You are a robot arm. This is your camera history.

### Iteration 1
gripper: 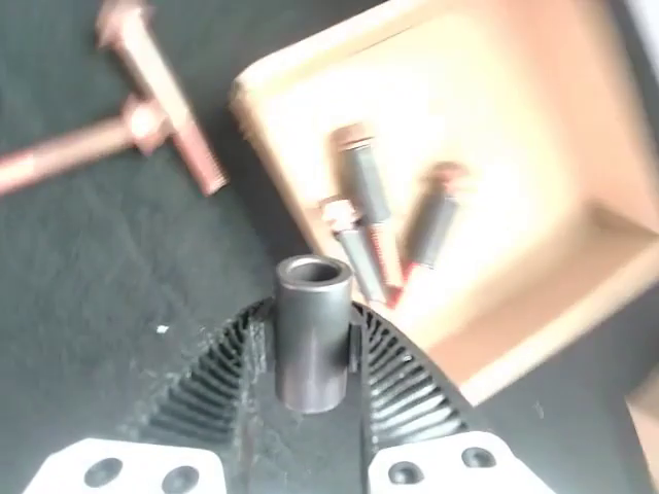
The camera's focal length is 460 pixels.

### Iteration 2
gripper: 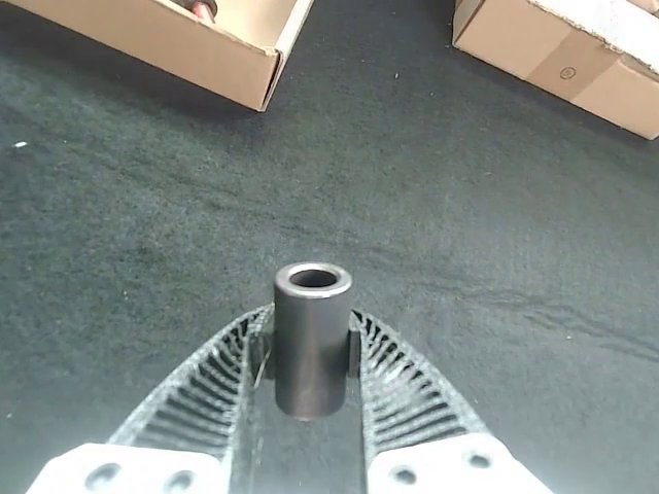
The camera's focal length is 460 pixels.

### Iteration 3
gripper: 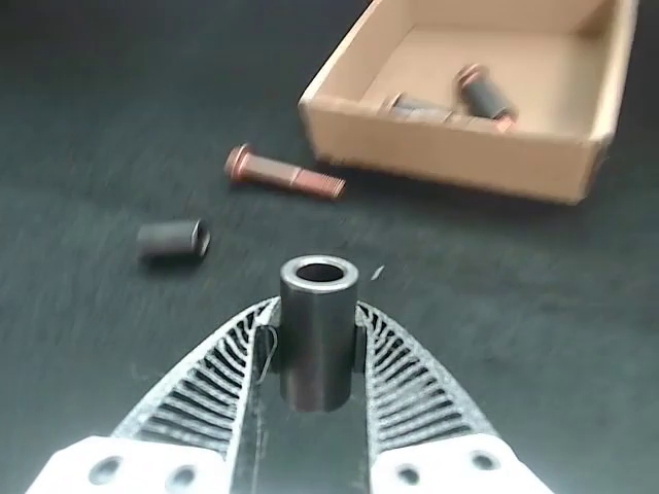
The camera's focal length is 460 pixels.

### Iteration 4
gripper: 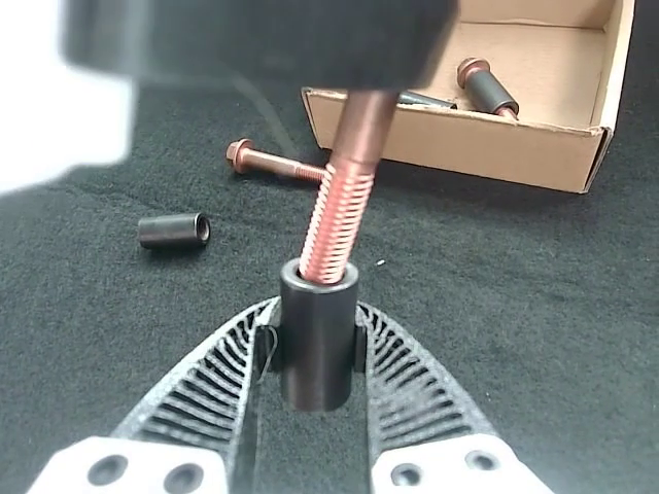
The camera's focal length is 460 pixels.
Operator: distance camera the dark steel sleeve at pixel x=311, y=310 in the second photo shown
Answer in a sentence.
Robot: The z-distance from the camera to the dark steel sleeve at pixel x=311, y=310 in the second photo shown is 11 cm.
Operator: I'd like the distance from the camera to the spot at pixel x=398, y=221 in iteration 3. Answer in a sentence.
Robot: The camera is separated from the spot at pixel x=398, y=221 in iteration 3 by 26 cm.
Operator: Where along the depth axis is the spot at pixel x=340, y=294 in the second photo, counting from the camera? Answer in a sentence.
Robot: Seen from the camera, the spot at pixel x=340, y=294 in the second photo lies at a depth of 11 cm.
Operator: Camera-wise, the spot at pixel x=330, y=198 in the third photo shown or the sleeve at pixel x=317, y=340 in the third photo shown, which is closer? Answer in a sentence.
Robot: Comparing how far the spot at pixel x=330, y=198 in the third photo shown and the sleeve at pixel x=317, y=340 in the third photo shown are from the camera, the nearer is the sleeve at pixel x=317, y=340 in the third photo shown.
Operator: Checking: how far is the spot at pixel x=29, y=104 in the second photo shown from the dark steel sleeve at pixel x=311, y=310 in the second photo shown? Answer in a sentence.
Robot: The spot at pixel x=29, y=104 in the second photo shown and the dark steel sleeve at pixel x=311, y=310 in the second photo shown are 18 cm apart.
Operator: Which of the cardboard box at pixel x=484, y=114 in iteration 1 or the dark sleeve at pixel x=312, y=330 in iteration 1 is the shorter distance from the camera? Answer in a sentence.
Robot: Comparing the cardboard box at pixel x=484, y=114 in iteration 1 with the dark sleeve at pixel x=312, y=330 in iteration 1, the nearer to the camera is the dark sleeve.
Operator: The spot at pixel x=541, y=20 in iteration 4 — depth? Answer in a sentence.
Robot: The camera sees the spot at pixel x=541, y=20 in iteration 4 at a depth of 32 cm.
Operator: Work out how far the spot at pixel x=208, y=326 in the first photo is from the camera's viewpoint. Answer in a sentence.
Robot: Measured from the camera, the spot at pixel x=208, y=326 in the first photo is 22 cm away.
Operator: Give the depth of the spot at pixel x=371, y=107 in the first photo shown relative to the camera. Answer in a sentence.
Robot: From where the picture was taken, the spot at pixel x=371, y=107 in the first photo shown is about 23 cm away.
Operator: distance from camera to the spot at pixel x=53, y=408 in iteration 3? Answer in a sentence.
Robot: Looking through the camera, the spot at pixel x=53, y=408 in iteration 3 is about 23 cm away.
